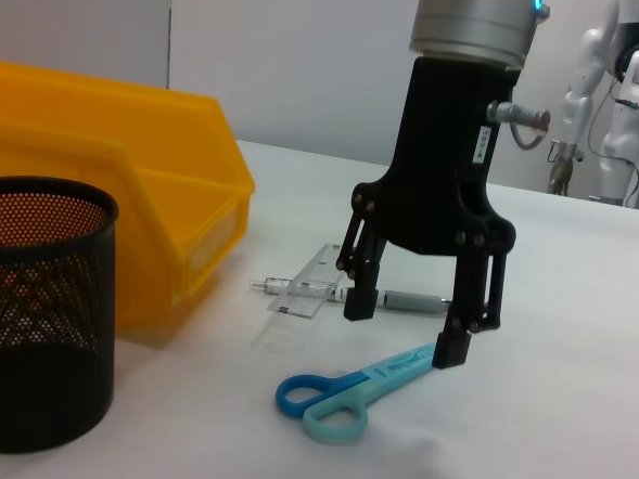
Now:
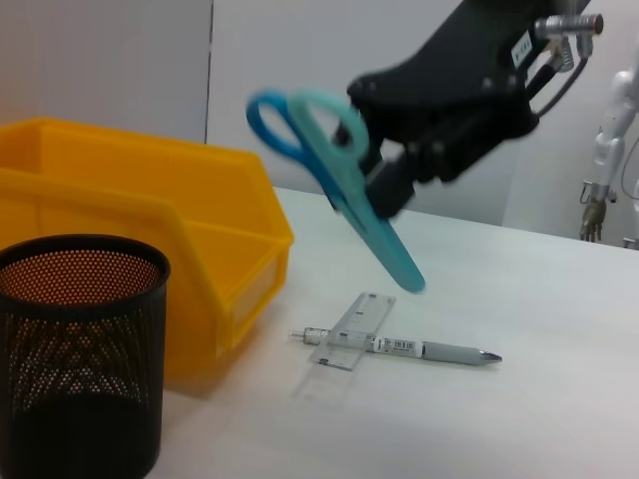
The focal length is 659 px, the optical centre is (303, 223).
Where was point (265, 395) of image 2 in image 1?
[223, 343]
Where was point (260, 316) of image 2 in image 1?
[221, 267]
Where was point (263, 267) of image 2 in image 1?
[221, 215]
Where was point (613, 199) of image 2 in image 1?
[580, 158]
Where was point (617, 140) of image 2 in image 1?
[586, 98]
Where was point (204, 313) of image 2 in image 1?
[159, 260]
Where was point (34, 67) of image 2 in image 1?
out of view
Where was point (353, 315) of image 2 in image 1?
[315, 266]
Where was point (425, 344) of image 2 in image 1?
[387, 293]
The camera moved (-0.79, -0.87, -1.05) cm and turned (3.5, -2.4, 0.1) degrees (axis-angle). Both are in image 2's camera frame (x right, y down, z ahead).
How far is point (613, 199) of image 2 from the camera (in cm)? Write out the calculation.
In image 1: (580, 158)
Lens distortion: small
Corrected for the turn = (580, 158) rotated by (-3.5, 2.4, -0.1) degrees = (612, 197)
Disparity in y = 197 - 199 = -2 px, too small to triangulate
Estimated depth: about 226.5 cm
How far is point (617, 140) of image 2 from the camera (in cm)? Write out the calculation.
In image 1: (586, 98)
Lens distortion: small
Corrected for the turn = (586, 98) rotated by (-3.5, 2.4, -0.1) degrees = (616, 137)
Disparity in y = 137 - 140 = -3 px, too small to triangulate
Estimated depth: about 218.0 cm
